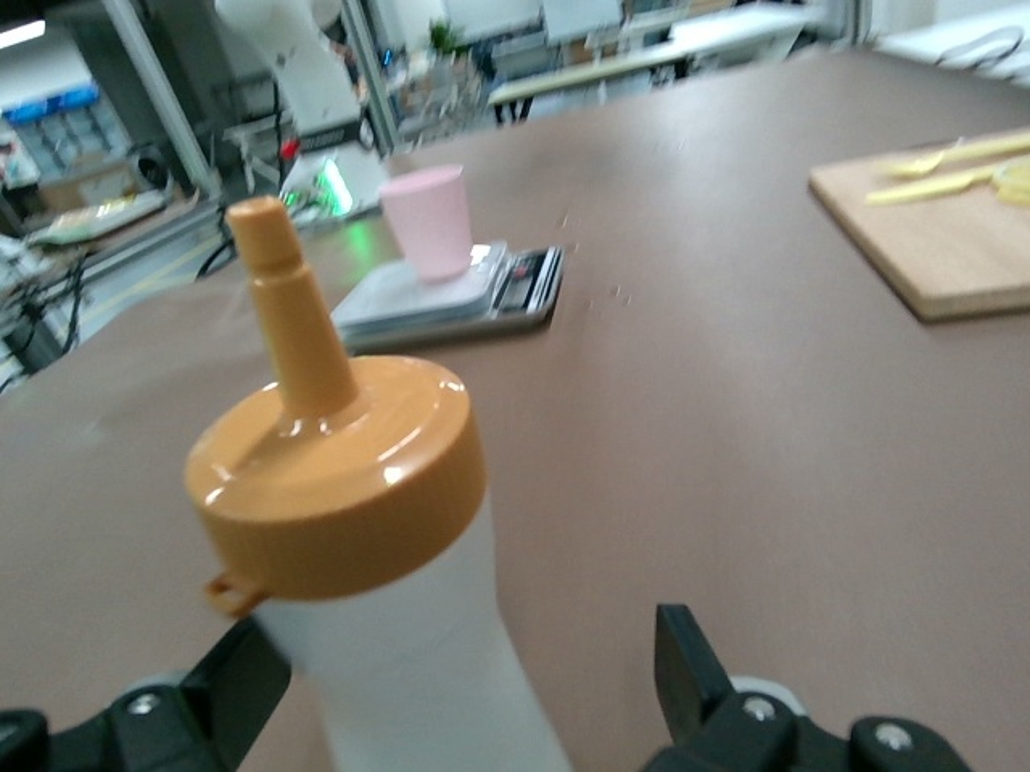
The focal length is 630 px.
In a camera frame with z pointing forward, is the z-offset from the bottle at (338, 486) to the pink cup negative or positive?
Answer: Positive
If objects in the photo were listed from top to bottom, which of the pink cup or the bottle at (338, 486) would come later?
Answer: The bottle
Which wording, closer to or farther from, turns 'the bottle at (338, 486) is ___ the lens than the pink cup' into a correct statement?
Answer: Closer to
